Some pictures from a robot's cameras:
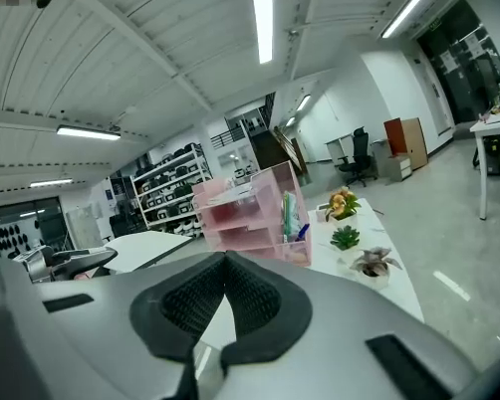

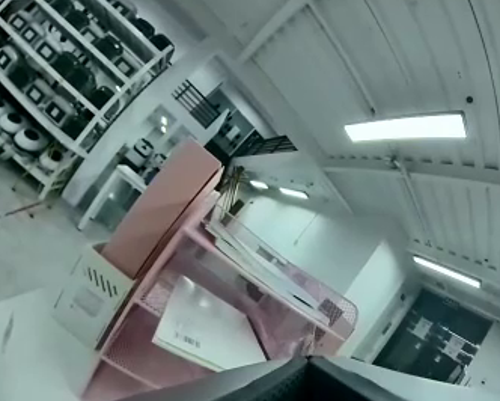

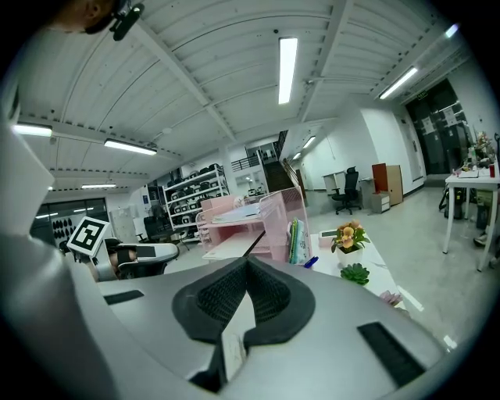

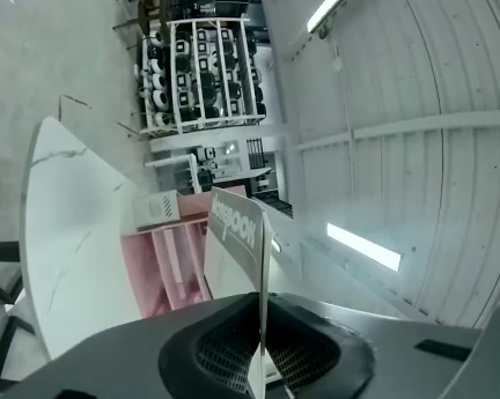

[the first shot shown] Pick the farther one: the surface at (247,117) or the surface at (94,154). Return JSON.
{"value": "surface at (247,117)"}
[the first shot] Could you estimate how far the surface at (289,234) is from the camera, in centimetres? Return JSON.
{"value_cm": 48}
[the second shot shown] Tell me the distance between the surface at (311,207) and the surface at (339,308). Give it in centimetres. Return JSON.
{"value_cm": 460}
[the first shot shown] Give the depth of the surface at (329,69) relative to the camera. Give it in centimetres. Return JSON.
{"value_cm": 268}
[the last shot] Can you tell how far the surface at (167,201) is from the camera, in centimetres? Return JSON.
{"value_cm": 46}
